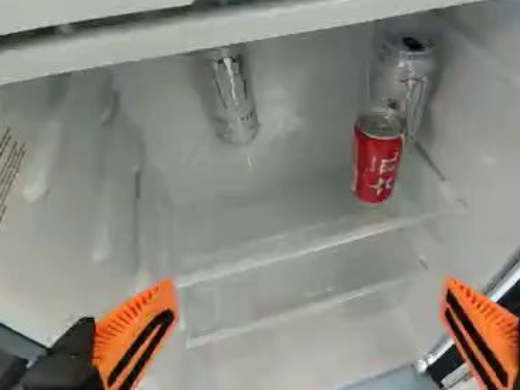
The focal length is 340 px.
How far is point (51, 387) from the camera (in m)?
0.104
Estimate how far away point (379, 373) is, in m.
0.648
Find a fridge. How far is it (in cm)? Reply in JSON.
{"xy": [34, 7], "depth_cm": 15.5}
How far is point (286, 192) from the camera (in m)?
0.645
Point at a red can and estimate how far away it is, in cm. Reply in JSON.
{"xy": [379, 128], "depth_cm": 35.3}
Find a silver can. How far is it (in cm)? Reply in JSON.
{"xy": [230, 99], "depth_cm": 43.6}
